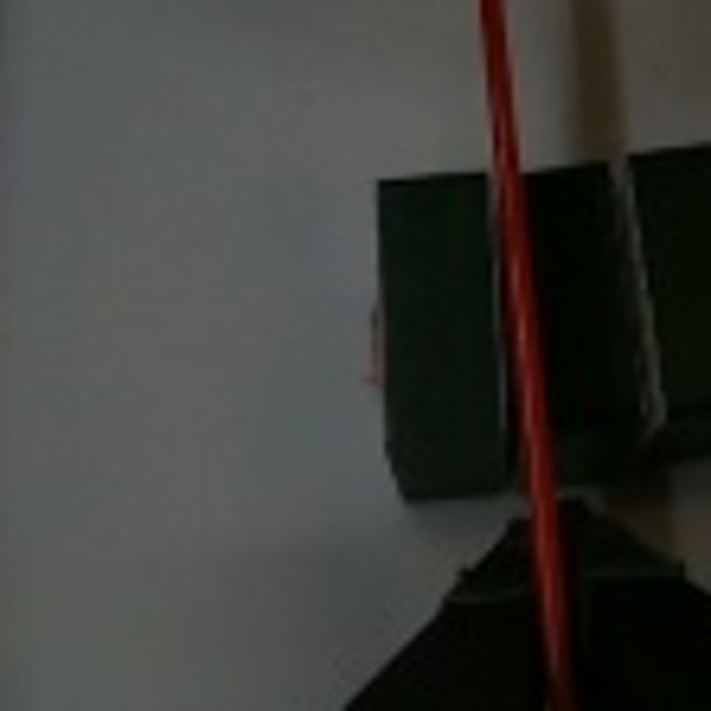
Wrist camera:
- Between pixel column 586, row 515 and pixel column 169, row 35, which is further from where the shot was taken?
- Pixel column 169, row 35 is the farther one.
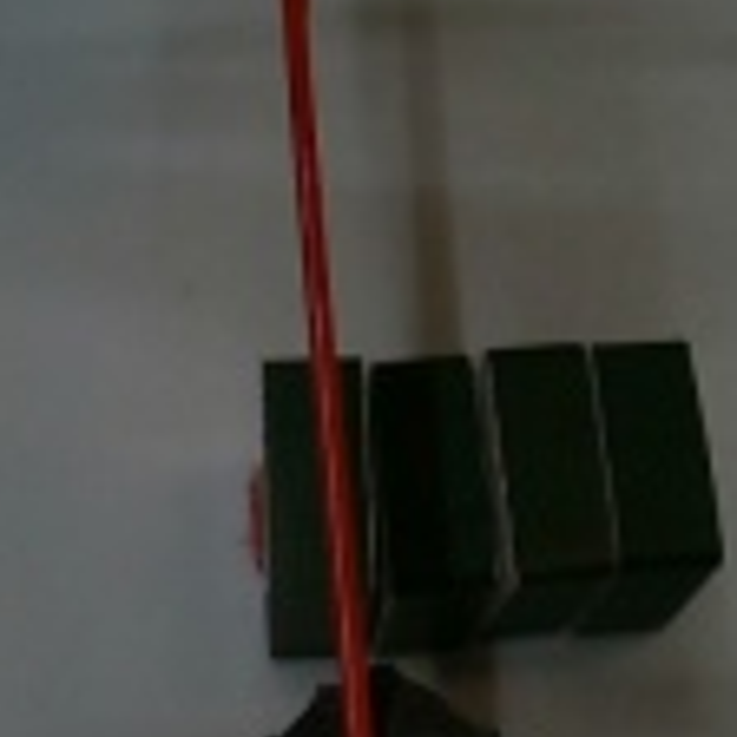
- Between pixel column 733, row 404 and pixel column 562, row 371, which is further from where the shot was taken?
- Pixel column 733, row 404 is the farther one.
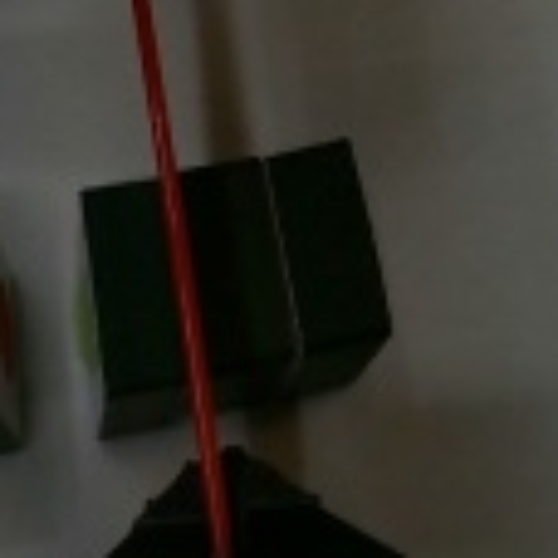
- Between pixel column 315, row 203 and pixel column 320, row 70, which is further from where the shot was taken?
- Pixel column 320, row 70 is the farther one.
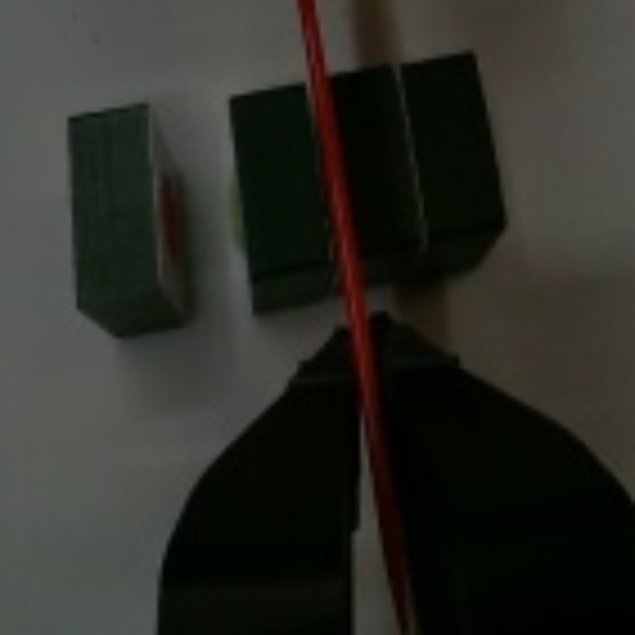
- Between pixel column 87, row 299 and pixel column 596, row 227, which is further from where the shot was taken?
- Pixel column 596, row 227 is the farther one.
